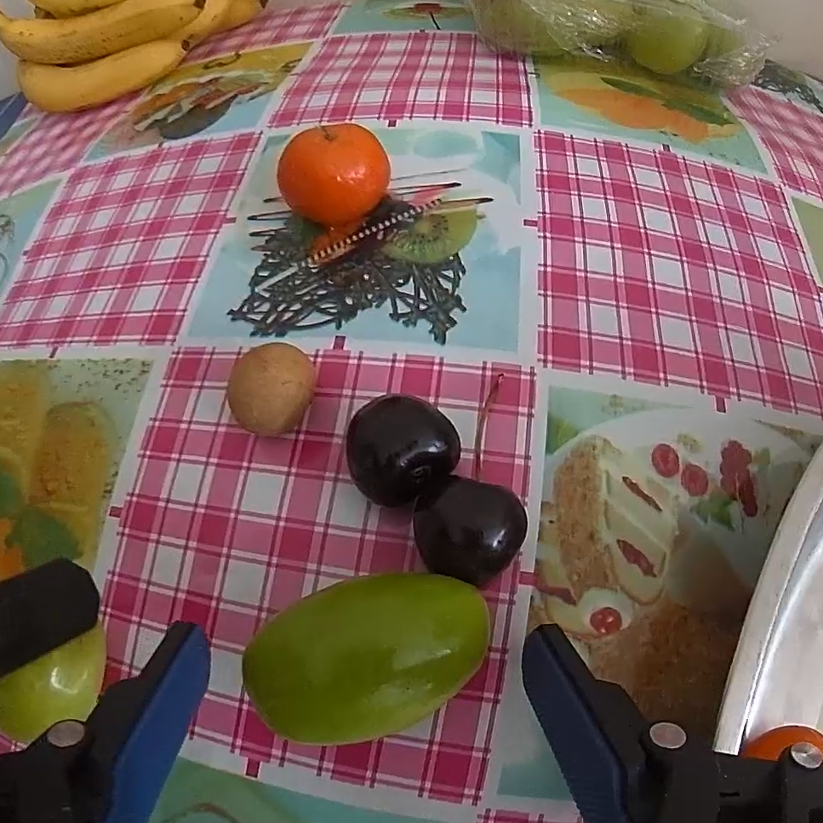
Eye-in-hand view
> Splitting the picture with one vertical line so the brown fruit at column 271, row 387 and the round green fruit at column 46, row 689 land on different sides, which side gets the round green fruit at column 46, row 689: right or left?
Left
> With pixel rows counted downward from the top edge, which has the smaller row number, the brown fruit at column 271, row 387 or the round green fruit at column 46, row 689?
The brown fruit
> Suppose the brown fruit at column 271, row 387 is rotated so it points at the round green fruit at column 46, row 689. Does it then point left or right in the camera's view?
Left
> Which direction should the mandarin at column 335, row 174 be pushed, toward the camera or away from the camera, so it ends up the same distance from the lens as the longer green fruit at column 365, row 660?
Toward the camera
